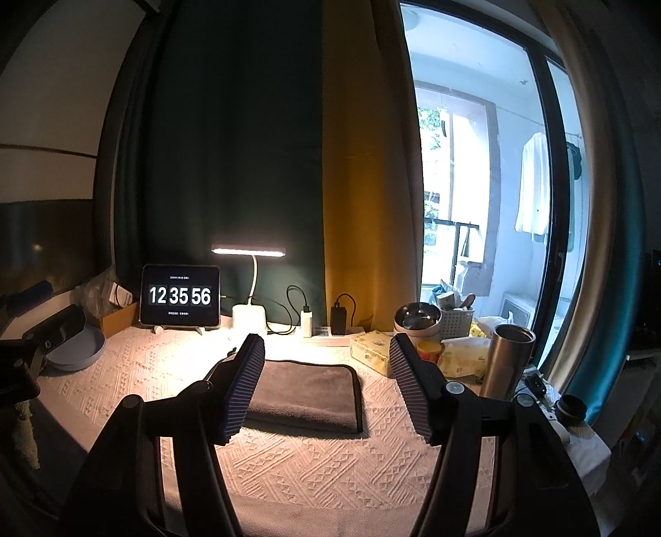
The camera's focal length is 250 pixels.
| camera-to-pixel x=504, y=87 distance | 155.0 cm. |
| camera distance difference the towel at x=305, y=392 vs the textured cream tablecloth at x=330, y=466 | 15.8 cm. |
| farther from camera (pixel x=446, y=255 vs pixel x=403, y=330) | Pixel x=446, y=255. |
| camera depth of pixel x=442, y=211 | 228.1 cm. |
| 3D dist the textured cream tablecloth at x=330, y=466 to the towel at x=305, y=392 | 17.0 cm. |
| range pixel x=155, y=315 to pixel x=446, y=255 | 244.9 cm. |
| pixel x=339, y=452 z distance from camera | 30.0 cm. |
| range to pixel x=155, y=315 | 58.7 cm. |
